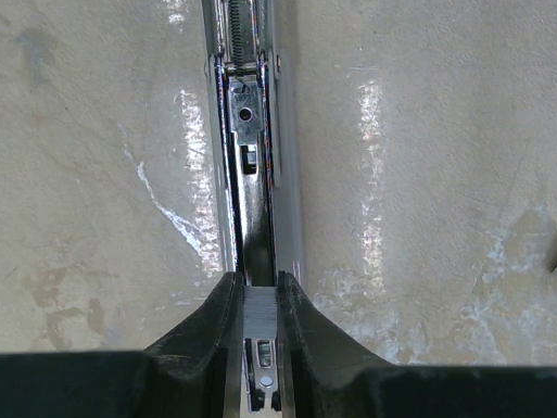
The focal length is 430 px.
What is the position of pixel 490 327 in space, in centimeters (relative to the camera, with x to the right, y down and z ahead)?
(9.6, 5.4, 19.3)

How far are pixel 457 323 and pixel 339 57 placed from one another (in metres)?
0.127

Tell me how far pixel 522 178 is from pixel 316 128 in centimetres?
8.5

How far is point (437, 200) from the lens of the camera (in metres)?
0.178

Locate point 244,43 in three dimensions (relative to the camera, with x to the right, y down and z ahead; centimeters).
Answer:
(-1.1, -5.1, 13.5)

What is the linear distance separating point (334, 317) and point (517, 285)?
80mm

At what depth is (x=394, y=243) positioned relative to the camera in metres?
0.184

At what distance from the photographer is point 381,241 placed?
0.184 metres

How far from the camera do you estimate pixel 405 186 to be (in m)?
0.177

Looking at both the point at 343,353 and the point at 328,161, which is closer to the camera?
the point at 343,353

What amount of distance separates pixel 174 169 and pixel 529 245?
0.153 meters

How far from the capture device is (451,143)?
0.562ft

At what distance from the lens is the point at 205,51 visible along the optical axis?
0.165 meters

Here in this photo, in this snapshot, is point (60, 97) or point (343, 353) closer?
point (343, 353)

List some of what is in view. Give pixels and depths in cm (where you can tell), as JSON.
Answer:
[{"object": "staples", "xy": [260, 313]}, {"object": "channel", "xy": [254, 126], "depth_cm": 14.0}]

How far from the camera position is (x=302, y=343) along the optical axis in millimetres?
84

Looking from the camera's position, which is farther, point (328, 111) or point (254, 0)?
point (328, 111)

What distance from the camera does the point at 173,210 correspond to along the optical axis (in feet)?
0.607
